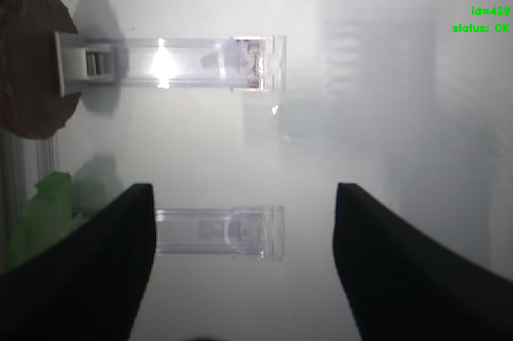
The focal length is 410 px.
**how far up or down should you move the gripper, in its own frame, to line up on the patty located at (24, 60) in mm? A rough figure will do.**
up by 21 mm

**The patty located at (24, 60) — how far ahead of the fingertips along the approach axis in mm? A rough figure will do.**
108 mm

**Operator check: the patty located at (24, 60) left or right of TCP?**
left

